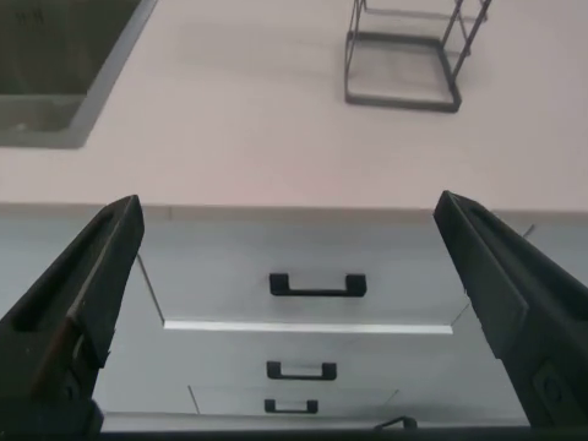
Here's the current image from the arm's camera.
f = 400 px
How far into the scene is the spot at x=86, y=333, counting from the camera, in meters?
0.082m
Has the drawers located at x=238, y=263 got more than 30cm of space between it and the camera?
Yes
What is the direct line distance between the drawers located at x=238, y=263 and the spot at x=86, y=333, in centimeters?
31.5cm
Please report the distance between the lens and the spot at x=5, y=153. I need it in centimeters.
33.3cm
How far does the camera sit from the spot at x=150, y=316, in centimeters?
47.4cm
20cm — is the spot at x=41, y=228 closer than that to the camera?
No
